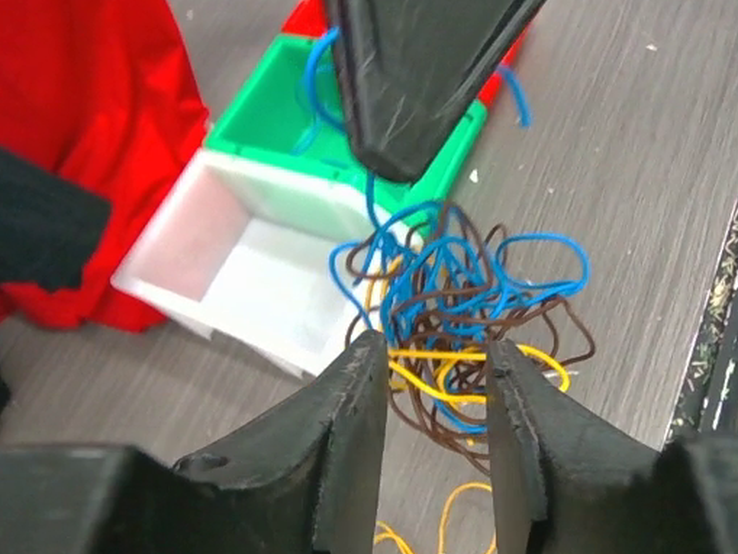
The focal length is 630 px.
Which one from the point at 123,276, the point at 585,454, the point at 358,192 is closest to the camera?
the point at 585,454

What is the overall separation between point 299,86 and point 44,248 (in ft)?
0.870

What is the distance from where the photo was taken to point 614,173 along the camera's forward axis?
450mm

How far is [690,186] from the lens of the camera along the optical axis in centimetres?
42.4

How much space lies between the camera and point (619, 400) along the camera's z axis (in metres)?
0.377

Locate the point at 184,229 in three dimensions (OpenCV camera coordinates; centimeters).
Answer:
(-13.6, -3.6, 48.8)

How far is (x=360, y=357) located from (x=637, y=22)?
50.2cm

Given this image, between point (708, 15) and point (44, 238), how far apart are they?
0.512 m

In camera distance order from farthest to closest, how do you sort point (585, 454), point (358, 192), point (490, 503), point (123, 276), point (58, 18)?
1. point (58, 18)
2. point (123, 276)
3. point (358, 192)
4. point (490, 503)
5. point (585, 454)

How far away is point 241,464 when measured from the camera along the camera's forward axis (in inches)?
2.90

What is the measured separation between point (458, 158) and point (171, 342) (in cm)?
26.8

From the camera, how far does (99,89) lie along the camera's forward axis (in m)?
0.583

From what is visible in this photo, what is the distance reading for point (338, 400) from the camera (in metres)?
0.100

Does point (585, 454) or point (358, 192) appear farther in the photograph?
point (358, 192)

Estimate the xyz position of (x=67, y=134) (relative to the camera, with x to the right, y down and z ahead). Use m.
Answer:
(-0.267, -0.128, 0.591)

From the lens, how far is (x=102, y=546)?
0.036 metres

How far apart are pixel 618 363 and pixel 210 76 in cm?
49.1

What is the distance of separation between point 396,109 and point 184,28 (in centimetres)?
67.8

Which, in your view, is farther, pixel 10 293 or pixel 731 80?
pixel 10 293

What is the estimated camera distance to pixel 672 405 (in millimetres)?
365

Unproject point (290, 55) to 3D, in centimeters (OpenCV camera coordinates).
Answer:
(-6.3, -18.2, 52.4)

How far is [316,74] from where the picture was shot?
1.749 ft
